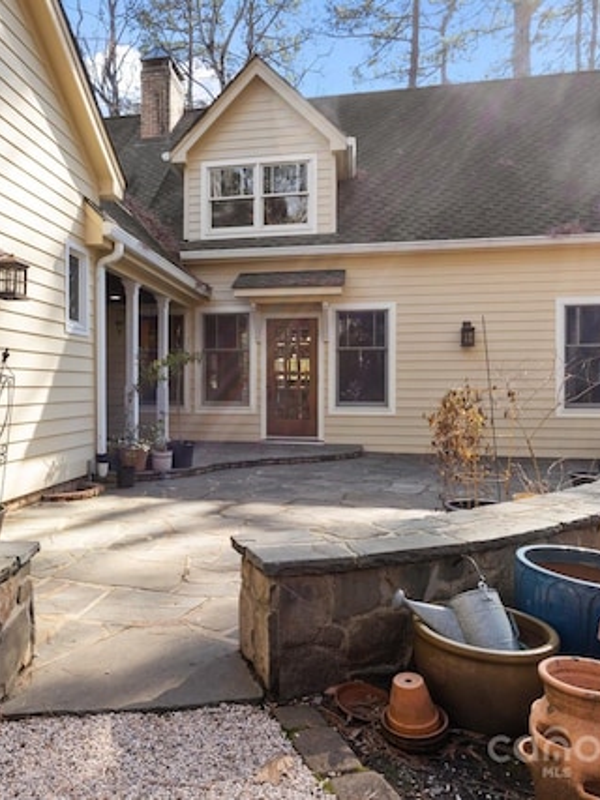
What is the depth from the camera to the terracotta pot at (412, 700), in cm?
197.0
